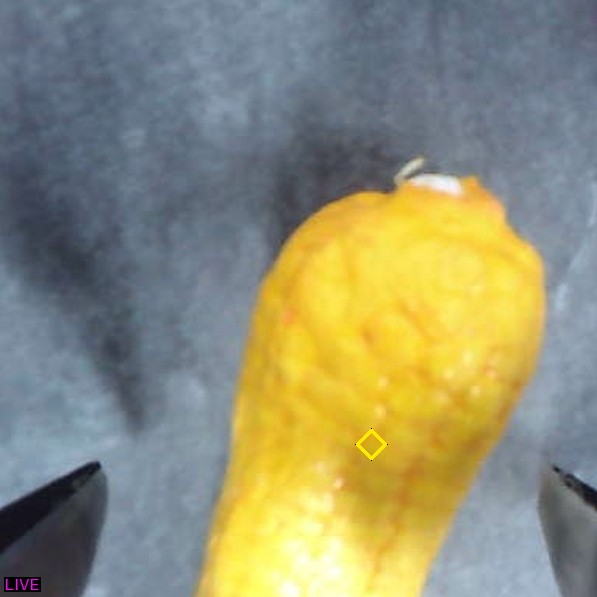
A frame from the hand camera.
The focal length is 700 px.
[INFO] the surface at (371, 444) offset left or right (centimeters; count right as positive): +0.4
